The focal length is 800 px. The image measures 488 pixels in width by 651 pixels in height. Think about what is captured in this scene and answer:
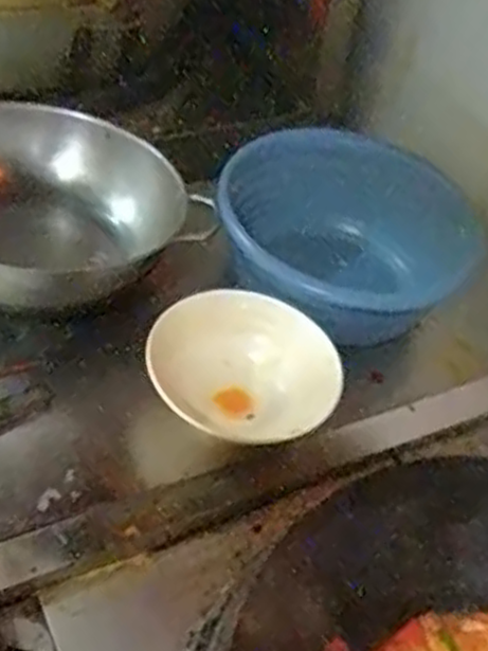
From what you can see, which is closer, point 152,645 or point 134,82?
point 152,645

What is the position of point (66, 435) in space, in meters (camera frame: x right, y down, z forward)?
(-0.193, 0.119, 0.851)

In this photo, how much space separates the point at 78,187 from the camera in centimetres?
107.5

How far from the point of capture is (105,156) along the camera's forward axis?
105.4 cm

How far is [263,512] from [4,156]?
578 millimetres

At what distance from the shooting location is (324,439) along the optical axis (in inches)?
35.81

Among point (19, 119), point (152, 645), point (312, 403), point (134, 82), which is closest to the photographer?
point (152, 645)

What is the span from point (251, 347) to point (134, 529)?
239 mm

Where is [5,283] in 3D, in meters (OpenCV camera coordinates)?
(-0.286, -0.051, 0.942)

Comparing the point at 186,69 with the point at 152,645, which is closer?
the point at 152,645

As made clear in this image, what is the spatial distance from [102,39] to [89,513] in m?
0.886

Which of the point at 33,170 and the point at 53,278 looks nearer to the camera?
the point at 53,278

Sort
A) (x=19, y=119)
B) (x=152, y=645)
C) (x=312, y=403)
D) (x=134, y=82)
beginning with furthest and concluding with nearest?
1. (x=134, y=82)
2. (x=19, y=119)
3. (x=312, y=403)
4. (x=152, y=645)

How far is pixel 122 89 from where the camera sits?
4.791 ft

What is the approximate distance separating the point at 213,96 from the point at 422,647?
3.575 feet

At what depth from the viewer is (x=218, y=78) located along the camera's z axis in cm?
149.8

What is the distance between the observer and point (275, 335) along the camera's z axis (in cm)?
91.0

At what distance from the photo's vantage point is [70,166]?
41.72 inches

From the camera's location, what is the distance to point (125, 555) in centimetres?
82.0

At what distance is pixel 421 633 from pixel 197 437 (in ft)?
1.001

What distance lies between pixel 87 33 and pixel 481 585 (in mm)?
1075

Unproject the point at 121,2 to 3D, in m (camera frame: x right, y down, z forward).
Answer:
(-0.205, -0.535, 1.328)

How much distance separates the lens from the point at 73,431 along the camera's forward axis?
856 millimetres
